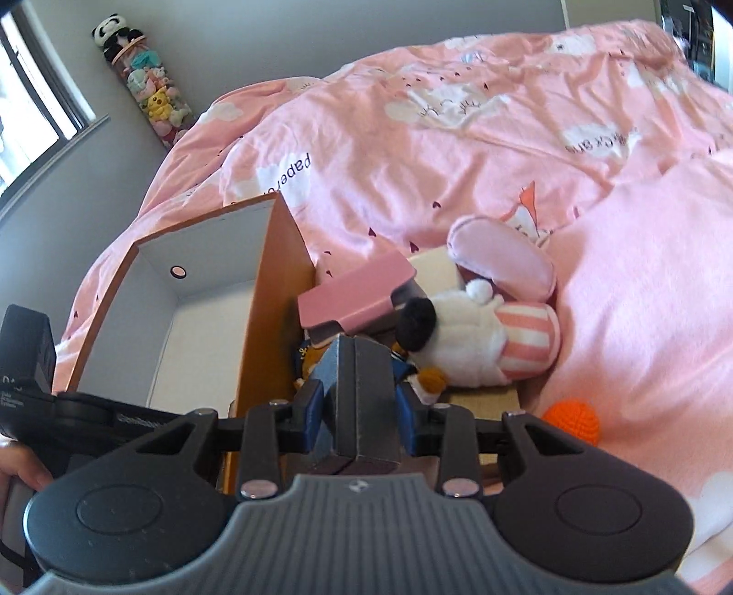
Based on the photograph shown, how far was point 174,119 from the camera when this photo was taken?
1.653 m

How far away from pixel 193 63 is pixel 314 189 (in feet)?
6.290

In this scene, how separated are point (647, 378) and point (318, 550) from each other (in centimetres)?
21.3

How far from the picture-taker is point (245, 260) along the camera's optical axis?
0.408 meters

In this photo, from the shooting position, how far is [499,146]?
1.323 feet

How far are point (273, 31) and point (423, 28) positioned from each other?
0.826m

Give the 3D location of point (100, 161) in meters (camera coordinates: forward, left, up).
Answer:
(1.325, 1.397, 0.794)

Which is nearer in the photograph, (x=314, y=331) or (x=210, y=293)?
(x=314, y=331)

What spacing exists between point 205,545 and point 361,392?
9.0cm

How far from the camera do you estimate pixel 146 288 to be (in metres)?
0.385

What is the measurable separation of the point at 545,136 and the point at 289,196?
1.323 feet

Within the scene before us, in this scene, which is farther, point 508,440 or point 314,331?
point 314,331

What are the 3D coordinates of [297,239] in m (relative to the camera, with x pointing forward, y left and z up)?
(0.369, 0.069, 0.077)

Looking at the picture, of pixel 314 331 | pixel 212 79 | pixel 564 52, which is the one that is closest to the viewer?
pixel 314 331

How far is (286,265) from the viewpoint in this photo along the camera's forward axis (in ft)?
1.042

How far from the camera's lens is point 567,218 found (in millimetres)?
315

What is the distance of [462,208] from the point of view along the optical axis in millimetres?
377

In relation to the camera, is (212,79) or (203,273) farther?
(212,79)

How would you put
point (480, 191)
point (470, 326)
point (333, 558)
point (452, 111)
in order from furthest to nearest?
point (452, 111) > point (480, 191) > point (470, 326) > point (333, 558)

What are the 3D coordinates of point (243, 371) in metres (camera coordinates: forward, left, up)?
(0.205, 0.073, -0.039)

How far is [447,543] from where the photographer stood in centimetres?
4.2

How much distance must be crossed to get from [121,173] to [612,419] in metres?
2.152

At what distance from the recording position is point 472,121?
0.480m
